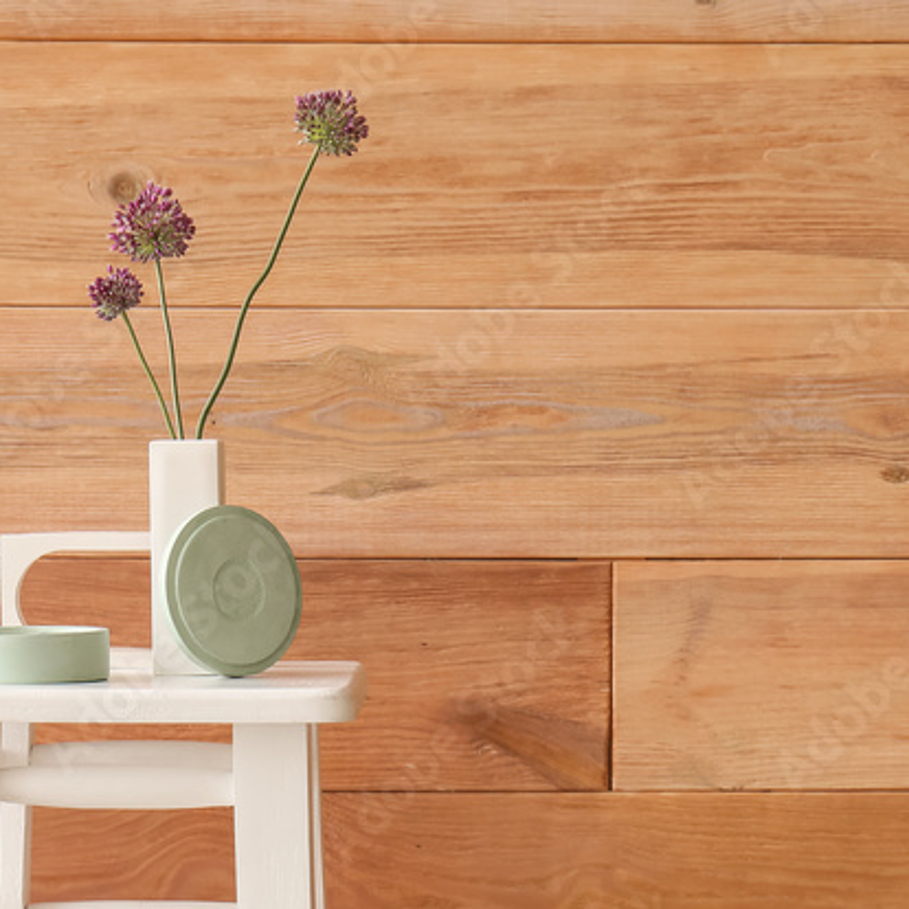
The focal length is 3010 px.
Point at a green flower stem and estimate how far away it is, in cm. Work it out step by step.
Location: (253, 295)
Edge pixels: (194, 435), (317, 148)
Apparent size = sqrt((317 - 194)^2 + (435 - 148)^2) = 312 px
True size: about 20.3 cm
Distance = focal length * true size / apparent size = 3010 * 20.3 / 312 = 195.8 cm
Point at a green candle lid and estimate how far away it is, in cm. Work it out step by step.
Location: (231, 589)
Edge pixels: (218, 503), (247, 675)
Apparent size = sqrt((247 - 218)^2 + (675 - 503)^2) = 174 px
True size: about 11.0 cm
Distance = focal length * true size / apparent size = 3010 * 11.0 / 174 = 190.3 cm
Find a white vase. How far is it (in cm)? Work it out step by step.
Location: (167, 514)
Edge pixels: (165, 675), (183, 438)
Apparent size = sqrt((183 - 165)^2 + (675 - 438)^2) = 238 px
True size: about 15.3 cm
Distance = focal length * true size / apparent size = 3010 * 15.3 / 238 = 193.5 cm
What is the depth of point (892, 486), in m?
2.199
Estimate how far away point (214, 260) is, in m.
2.173
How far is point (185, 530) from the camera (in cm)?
189.3
